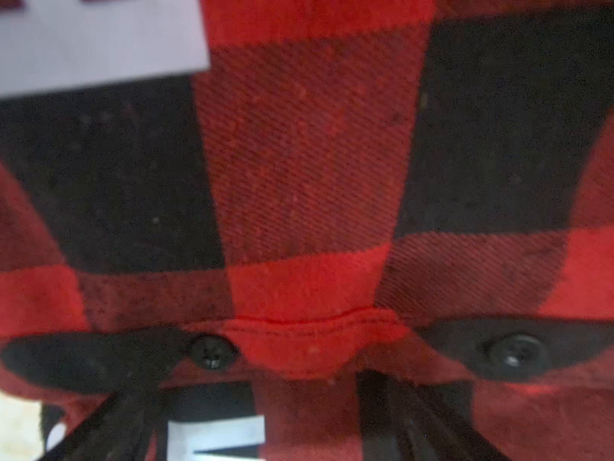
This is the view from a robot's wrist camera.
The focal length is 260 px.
Relative to the dark button at pixel [519, 356], is the flannel at pixel [389, 183] on the left or the right in the image?

left

Tell me if the flannel at pixel [389, 183] is up or down from the dark button at pixel [519, 356] in this photo.

up

